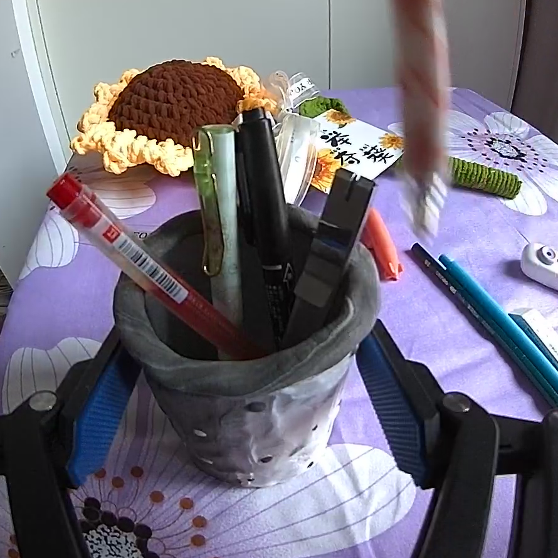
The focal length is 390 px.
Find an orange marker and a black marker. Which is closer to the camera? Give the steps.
Orange marker: pixel (375, 237), depth ≈ 24.8 cm
Black marker: pixel (264, 211), depth ≈ 11.0 cm
Comparison: 11.0 < 24.8
Closer to the camera: black marker
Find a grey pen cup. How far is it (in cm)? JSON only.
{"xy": [253, 424], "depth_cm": 8.7}
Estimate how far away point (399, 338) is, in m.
0.191
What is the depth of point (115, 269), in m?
0.247
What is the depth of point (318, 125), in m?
0.289
